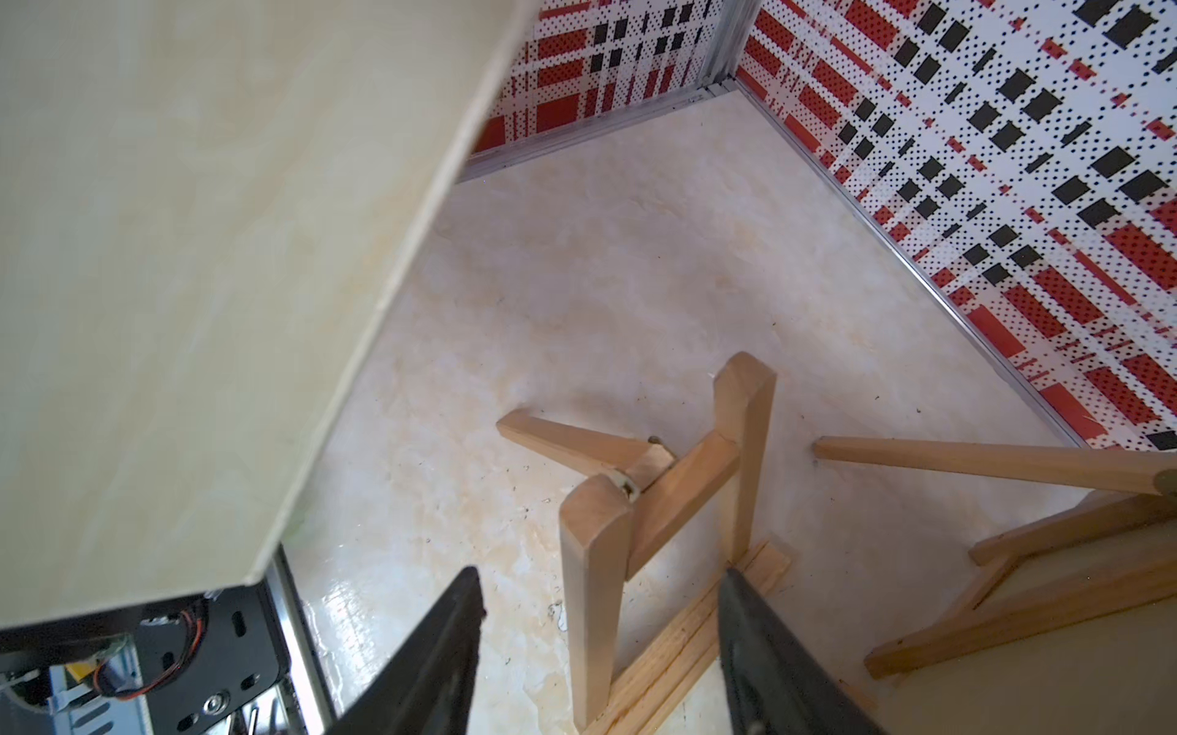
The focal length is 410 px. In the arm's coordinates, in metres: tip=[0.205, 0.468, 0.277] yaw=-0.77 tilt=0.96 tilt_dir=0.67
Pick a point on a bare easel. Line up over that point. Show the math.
Bare easel: at (643, 491)
Where the gripper would land: (571, 595)
Error right in the image ≈ 0.027 m
Error up in the image ≈ 0.034 m
Image right, in the arm's axes = (cos(yaw), sin(yaw)) = (cos(-0.77), sin(-0.77)) = (0.718, -0.696)
Image up, in the arm's axes = (-sin(yaw), cos(yaw)) = (0.696, 0.718)
Move = error right × image right + error up × image up = 0.027 × (0.718, -0.696) + 0.034 × (0.696, 0.718) = (0.043, 0.006) m
New position = tip + move = (0.205, 0.468) + (0.043, 0.006) = (0.248, 0.474) m
Length of the move = √(0.043² + 0.006²) = 0.043 m
Already lined up (within 0.02 m)? 0.043 ≥ 0.02, so no
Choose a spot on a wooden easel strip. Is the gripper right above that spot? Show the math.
Wooden easel strip: at (656, 682)
Where the gripper would land: (571, 595)
Error right in the image ≈ 0.081 m
Error up in the image ≈ -0.047 m
Image right, in the arm's axes = (cos(yaw), sin(yaw)) = (cos(-0.77), sin(-0.77)) = (0.718, -0.696)
Image up, in the arm's axes = (-sin(yaw), cos(yaw)) = (0.696, 0.718)
Move = error right × image right + error up × image up = 0.081 × (0.718, -0.696) + (-0.047) × (0.696, 0.718) = (0.025, -0.090) m
New position = tip + move = (0.205, 0.468) + (0.025, -0.090) = (0.230, 0.378) m
Length of the move = √(0.025² + (-0.090)²) = 0.093 m
Lined up (within 0.02 m)? 0.093 ≥ 0.02, so no
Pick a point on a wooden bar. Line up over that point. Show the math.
Wooden bar: at (901, 452)
Where the gripper would land: (571, 595)
Error right in the image ≈ 0.279 m
Error up in the image ≈ 0.095 m
Image right, in the arm's axes = (cos(yaw), sin(yaw)) = (cos(-0.77), sin(-0.77)) = (0.718, -0.696)
Image up, in the arm's axes = (-sin(yaw), cos(yaw)) = (0.696, 0.718)
Move = error right × image right + error up × image up = 0.279 × (0.718, -0.696) + 0.095 × (0.696, 0.718) = (0.266, -0.126) m
New position = tip + move = (0.205, 0.468) + (0.266, -0.126) = (0.471, 0.342) m
Length of the move = √(0.266² + (-0.126)²) = 0.294 m
Already lined up (within 0.02 m)? 0.294 ≥ 0.02, so no
